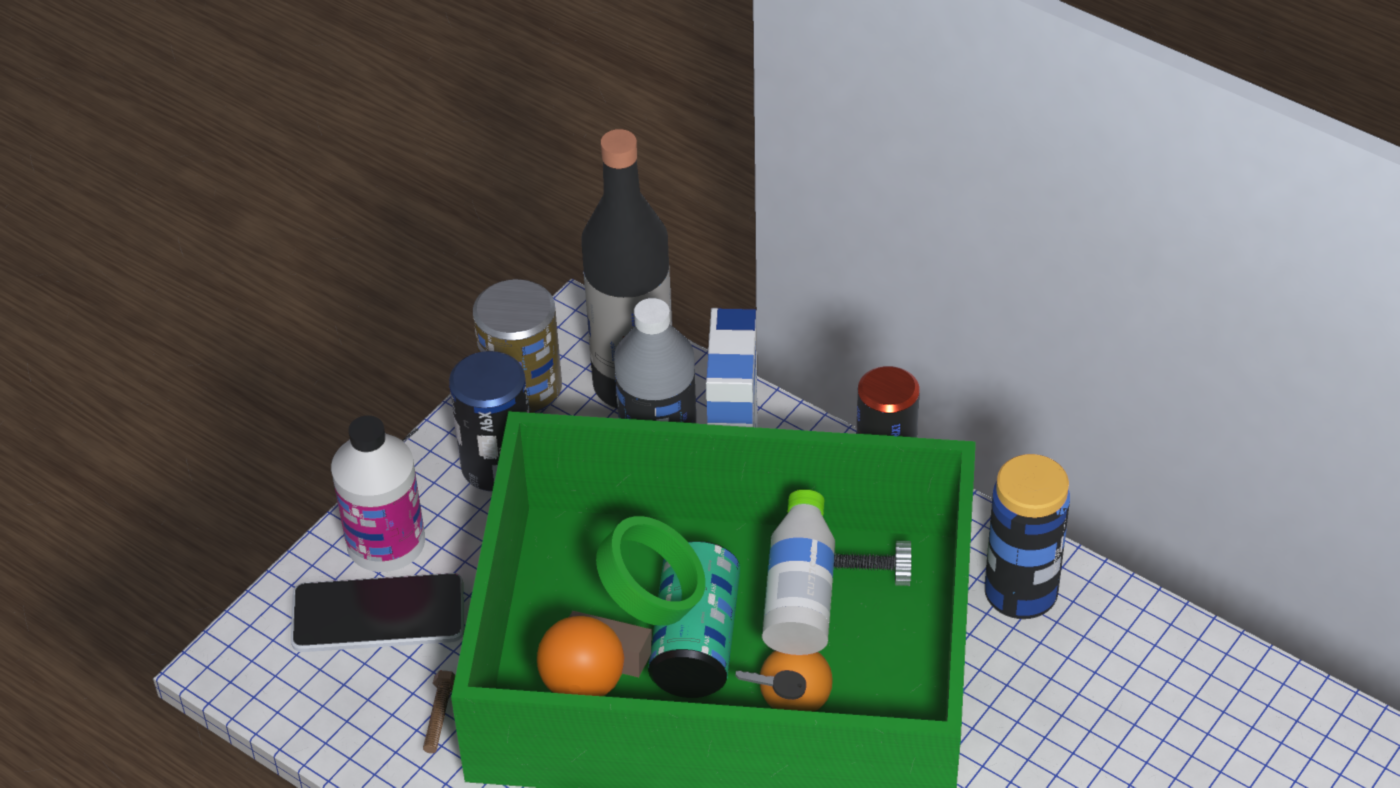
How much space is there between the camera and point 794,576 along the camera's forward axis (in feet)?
7.224

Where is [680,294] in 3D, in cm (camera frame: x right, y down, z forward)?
(-2.7, -13.7, 372.8)

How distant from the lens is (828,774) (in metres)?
2.156

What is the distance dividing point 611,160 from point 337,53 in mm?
1881

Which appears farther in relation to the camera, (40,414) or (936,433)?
(40,414)

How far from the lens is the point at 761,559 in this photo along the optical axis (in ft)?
7.755

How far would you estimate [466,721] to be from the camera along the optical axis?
2.154 meters

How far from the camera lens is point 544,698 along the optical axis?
212.8 centimetres

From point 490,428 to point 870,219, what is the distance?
60.1 cm

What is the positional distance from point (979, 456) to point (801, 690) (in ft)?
2.597

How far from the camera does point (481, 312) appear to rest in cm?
242.1

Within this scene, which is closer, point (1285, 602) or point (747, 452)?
point (747, 452)

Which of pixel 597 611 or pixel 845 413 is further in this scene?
pixel 845 413

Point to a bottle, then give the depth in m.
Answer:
(800, 578), 2.200 m

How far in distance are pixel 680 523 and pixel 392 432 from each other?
4.080 feet

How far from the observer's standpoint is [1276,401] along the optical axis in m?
2.588

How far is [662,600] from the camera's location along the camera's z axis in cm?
219.6

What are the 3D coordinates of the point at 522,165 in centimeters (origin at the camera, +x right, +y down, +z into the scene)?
(-25.6, -32.9, 390.6)
